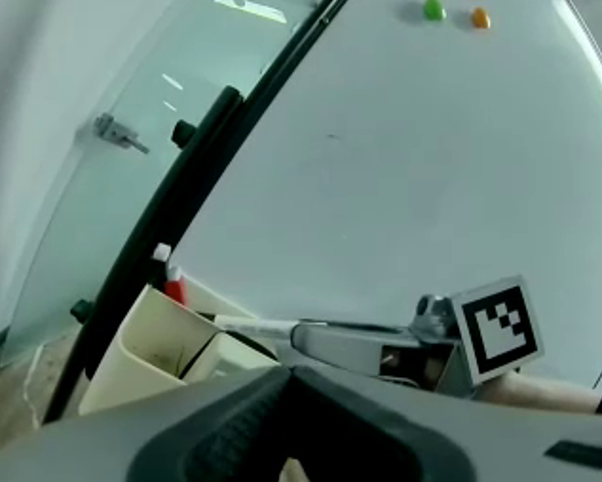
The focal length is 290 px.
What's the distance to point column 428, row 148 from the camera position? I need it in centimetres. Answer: Approx. 29.0 centimetres
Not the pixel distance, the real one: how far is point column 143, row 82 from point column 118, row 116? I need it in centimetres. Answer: Approx. 14.0 centimetres
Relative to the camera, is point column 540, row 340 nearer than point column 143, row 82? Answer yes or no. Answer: Yes
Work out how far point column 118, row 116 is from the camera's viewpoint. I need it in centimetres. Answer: Approx. 77.3 centimetres
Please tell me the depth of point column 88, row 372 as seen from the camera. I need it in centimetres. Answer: Approx. 24.6 centimetres
